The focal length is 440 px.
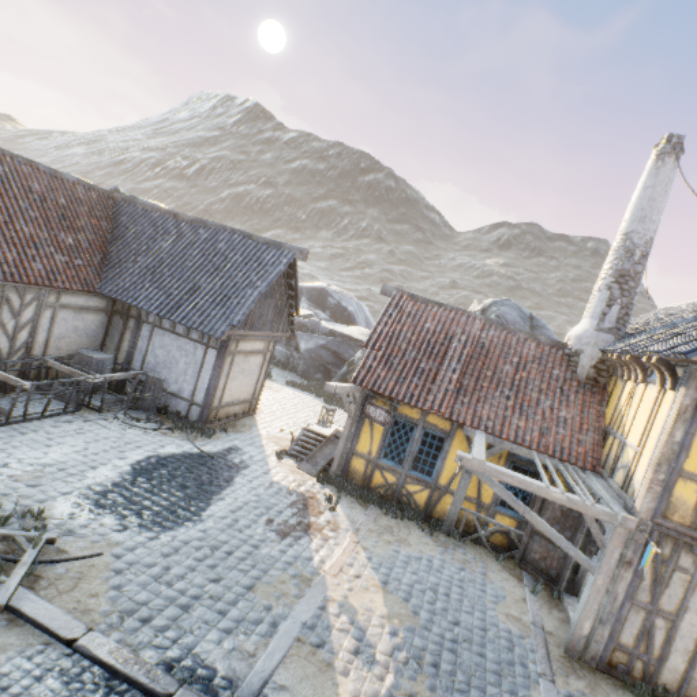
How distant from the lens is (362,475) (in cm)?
1227

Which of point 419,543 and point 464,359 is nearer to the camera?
point 419,543

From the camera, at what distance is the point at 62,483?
887cm

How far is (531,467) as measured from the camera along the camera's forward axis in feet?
35.5

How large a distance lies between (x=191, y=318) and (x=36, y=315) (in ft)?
12.5

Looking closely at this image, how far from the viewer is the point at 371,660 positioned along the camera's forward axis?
6.57 m

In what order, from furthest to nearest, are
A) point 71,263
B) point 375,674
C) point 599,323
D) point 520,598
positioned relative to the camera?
point 71,263, point 599,323, point 520,598, point 375,674

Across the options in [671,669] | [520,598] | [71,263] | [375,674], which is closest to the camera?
[375,674]

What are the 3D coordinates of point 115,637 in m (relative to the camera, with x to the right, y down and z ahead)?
(-2.98, 3.73, 5.89)

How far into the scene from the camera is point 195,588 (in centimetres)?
709

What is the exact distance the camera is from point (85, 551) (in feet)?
23.8

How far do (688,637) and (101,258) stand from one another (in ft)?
56.6

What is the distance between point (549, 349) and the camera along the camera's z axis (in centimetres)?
1238

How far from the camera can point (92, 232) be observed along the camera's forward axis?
1440 cm

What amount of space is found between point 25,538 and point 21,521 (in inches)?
23.2

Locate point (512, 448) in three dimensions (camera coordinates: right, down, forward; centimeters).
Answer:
(415, 252, 1070)

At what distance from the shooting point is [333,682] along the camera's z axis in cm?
603

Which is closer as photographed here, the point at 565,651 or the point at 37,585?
the point at 37,585

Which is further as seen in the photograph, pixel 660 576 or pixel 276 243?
pixel 276 243

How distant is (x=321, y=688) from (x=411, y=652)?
5.73 feet

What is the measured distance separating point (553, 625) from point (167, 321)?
1280 centimetres

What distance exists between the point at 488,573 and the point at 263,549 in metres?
5.29

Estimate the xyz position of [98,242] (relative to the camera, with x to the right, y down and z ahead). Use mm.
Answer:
(-7827, -3358, 14516)
